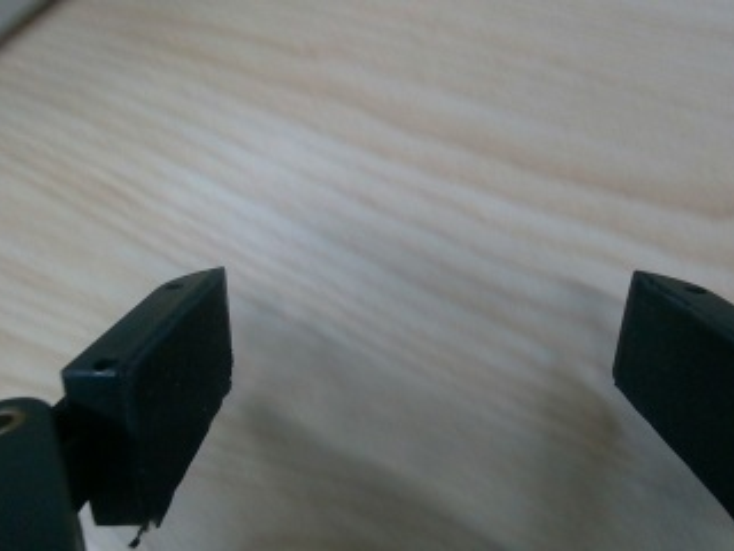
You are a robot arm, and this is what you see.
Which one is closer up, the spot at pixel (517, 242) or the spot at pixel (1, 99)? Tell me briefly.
the spot at pixel (517, 242)
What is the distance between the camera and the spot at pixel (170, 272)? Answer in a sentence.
The spot at pixel (170, 272) sits about 4.9 in away.
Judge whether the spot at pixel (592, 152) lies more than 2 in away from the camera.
yes
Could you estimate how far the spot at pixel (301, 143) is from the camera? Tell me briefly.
Close to 5.6 in.
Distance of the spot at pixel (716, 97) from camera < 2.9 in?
no
